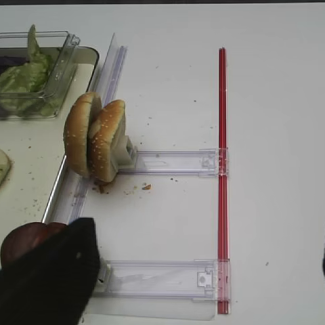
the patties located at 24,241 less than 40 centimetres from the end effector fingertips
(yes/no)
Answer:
yes
